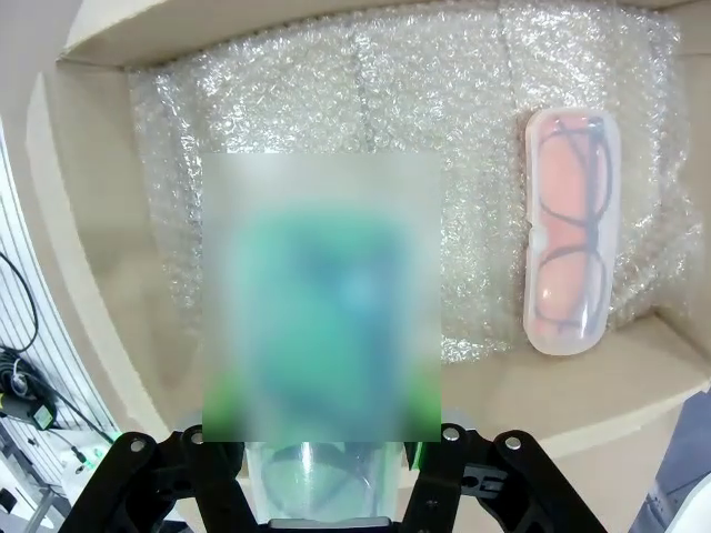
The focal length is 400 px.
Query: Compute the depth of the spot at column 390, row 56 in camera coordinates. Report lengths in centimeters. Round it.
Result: That's 21cm.
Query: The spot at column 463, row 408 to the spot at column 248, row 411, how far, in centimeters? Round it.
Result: I get 17cm.
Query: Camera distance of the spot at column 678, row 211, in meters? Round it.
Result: About 0.21m.
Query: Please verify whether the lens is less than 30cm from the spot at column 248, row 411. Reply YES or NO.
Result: YES.
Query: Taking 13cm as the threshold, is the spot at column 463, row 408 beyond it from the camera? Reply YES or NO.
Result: YES.
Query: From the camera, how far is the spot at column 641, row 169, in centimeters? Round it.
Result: The depth is 21cm.
